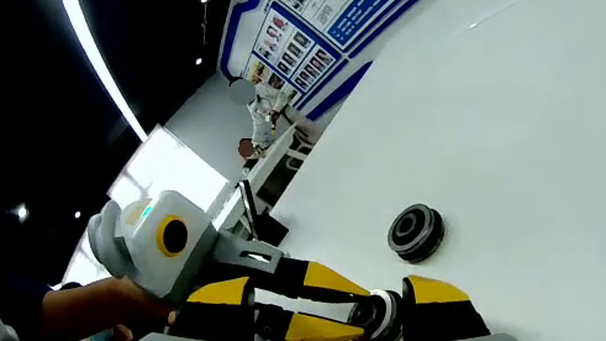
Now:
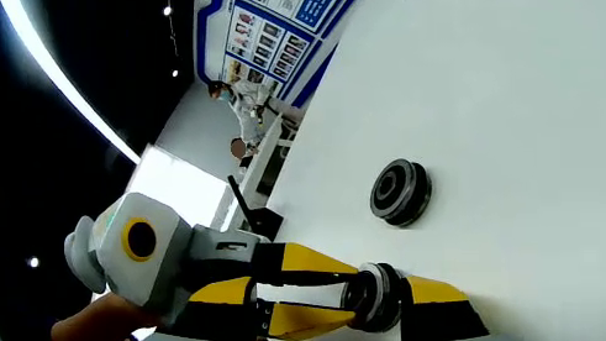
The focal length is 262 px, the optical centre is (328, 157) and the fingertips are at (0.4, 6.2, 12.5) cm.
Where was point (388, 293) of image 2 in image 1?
[394, 318]
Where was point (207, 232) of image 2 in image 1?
[233, 239]
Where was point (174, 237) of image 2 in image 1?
[201, 239]
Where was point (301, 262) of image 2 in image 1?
[321, 280]
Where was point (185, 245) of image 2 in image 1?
[209, 247]
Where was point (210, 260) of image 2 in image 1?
[232, 265]
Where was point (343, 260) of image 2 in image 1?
[357, 282]
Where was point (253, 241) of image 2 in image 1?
[278, 255]
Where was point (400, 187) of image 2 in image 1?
[418, 229]
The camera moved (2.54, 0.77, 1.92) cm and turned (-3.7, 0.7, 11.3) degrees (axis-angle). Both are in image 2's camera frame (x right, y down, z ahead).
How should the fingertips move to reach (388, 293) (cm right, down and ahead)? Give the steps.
In image 1: (394, 318)
Lens distortion: too large to triangulate
Estimated depth ≈ 12.2 cm
Right of the camera ≈ 3.1 cm
Down from the camera ≈ 7.2 cm
From the fingertips = (right, down, depth) − fingertips = (3.1, 7.2, 12.2) − (0.4, 6.2, 12.5) = (2.7, 1.0, -0.3) cm
Would the fingertips close on that exact spot? maybe
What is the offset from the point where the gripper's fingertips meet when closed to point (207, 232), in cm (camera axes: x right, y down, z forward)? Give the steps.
In image 1: (233, 239)
Lens distortion: too large to triangulate
Estimated depth ≈ 17.6 cm
Right of the camera ≈ -9.0 cm
Down from the camera ≈ 5.7 cm
From the fingertips = (right, down, depth) − fingertips = (-9.0, 5.7, 17.6) − (0.4, 6.2, 12.5) = (-9.4, -0.5, 5.1) cm
Would the fingertips close on that exact spot? no
